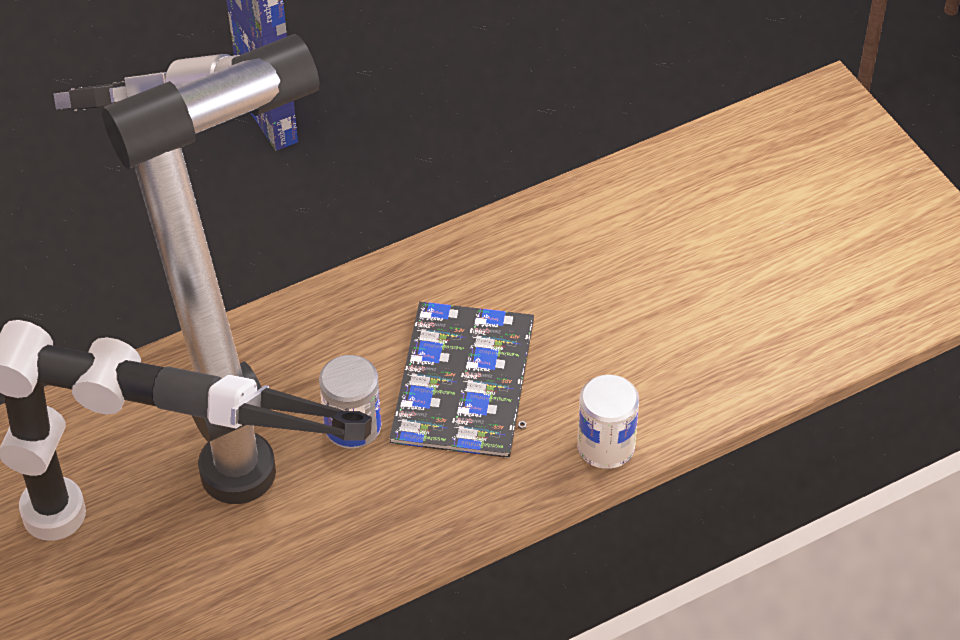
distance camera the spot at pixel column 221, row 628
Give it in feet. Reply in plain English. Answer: The camera is separated from the spot at pixel column 221, row 628 by 8.5 feet.
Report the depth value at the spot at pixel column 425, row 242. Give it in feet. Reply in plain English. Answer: The distance from the camera to the spot at pixel column 425, row 242 is 9.8 feet.
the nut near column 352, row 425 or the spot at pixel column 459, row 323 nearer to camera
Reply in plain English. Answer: In the depth comparison of the nut near column 352, row 425 and the spot at pixel column 459, row 323, the closer one is the nut near column 352, row 425.
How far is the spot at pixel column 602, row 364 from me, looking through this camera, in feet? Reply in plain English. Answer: The spot at pixel column 602, row 364 has a depth from the camera of 9.3 feet.
